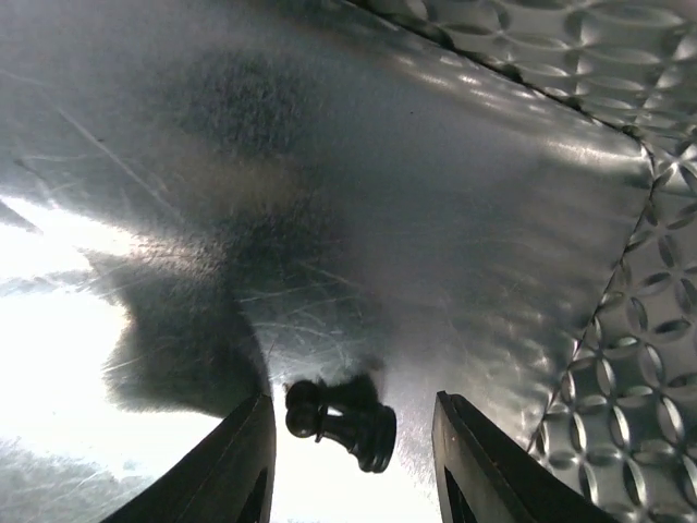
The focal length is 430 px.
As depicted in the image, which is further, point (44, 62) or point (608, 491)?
point (608, 491)

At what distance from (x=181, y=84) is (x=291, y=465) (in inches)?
3.53

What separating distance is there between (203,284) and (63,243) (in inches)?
1.00

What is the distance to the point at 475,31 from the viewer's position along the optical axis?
75 millimetres

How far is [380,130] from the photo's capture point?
8.6 cm

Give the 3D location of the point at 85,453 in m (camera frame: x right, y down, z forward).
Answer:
(-0.058, 0.041, 0.091)

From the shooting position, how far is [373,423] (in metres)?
0.097

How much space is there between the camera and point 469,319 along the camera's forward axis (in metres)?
0.107

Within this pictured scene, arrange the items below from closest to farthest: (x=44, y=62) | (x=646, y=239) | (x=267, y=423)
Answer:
(x=44, y=62) → (x=267, y=423) → (x=646, y=239)

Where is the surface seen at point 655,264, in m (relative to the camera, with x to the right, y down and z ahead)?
(0.075, 0.000, 0.105)

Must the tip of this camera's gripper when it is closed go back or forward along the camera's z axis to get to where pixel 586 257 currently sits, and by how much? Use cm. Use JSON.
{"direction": "forward", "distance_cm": 1.9}

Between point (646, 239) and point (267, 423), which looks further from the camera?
point (646, 239)

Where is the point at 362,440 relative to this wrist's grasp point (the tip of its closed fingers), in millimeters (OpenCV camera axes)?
(1, 5, 0)

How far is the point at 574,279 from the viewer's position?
11.4cm

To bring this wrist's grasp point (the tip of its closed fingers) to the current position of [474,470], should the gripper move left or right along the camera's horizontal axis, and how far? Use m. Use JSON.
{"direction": "right", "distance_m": 0.018}

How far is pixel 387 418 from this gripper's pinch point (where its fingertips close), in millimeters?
8

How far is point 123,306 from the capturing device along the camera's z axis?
83mm

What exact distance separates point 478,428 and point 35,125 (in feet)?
0.296

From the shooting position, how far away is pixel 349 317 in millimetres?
98

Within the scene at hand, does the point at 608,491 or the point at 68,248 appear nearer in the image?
the point at 68,248

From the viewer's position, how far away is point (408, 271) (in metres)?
0.098

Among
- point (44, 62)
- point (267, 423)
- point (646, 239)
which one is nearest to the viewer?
point (44, 62)

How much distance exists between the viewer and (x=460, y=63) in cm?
8.7

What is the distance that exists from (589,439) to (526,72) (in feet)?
0.304

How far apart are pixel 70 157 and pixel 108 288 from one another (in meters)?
0.025

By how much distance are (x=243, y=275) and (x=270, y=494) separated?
0.048 m

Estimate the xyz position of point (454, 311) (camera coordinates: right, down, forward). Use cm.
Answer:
(2.5, 1.1, 10.5)
